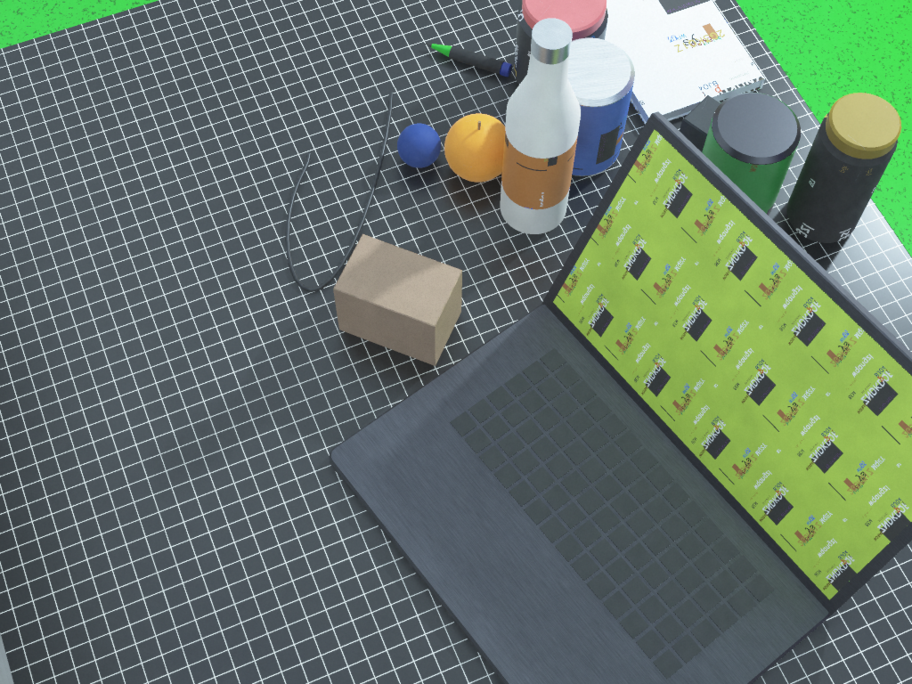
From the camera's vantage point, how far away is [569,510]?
102.2 cm

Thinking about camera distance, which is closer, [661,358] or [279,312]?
[661,358]

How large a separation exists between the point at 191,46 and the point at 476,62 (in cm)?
27.6

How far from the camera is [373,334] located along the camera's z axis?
108.9 centimetres

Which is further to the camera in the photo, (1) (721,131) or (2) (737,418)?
(1) (721,131)

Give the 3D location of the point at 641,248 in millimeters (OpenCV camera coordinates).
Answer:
(145, -73, 1012)

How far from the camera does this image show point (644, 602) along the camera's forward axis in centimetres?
98.9

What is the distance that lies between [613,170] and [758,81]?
0.168m

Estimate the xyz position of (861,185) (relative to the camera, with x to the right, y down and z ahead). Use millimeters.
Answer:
(334, -129, 1069)

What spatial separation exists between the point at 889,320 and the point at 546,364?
0.993 feet

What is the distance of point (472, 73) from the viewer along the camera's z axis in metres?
1.239

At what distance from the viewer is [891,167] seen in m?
2.024

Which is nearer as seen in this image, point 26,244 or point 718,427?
point 718,427

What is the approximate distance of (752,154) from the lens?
1.063 meters

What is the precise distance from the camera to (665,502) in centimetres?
102.7

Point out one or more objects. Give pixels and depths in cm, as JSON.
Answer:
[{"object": "box", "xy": [398, 299], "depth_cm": 104.2}, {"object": "jar", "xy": [843, 166], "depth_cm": 105.1}]

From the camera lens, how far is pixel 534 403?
1065 mm

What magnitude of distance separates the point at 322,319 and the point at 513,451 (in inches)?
8.10
